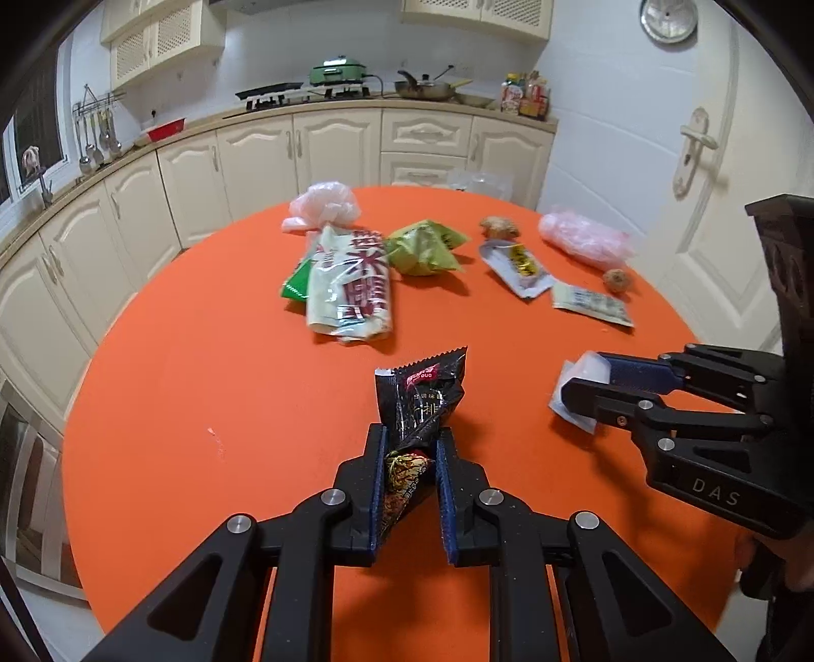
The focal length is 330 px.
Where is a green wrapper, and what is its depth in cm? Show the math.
Position in the image: (425, 246)
Edges: (422, 220), (431, 275)
Span in the image = sqrt((431 - 422)^2 + (275 - 220)^2) = 56 px
True span: about 4.5 cm
Distance = focal length * true span / span in the image = 330 * 4.5 / 56 = 26.5 cm
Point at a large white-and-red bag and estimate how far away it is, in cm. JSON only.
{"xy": [351, 285], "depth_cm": 22.7}
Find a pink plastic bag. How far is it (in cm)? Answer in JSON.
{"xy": [582, 239], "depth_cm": 29.7}
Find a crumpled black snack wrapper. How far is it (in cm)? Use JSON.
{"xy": [422, 392], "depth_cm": 12.9}
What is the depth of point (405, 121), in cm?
111.8
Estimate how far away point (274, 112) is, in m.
1.015
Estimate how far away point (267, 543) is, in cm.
6.6
